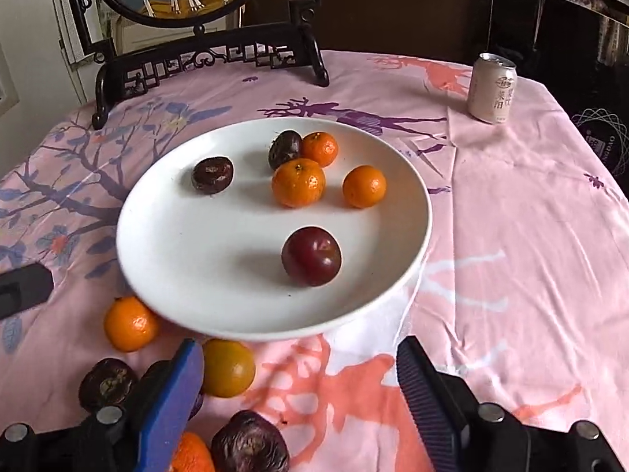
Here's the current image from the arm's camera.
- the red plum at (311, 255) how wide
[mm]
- 40 mm
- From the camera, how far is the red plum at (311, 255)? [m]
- 0.230 m
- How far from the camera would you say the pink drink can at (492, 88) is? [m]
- 0.385 m
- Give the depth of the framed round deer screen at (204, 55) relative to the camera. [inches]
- 20.4 in
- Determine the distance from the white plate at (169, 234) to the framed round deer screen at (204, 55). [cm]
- 39.2 cm
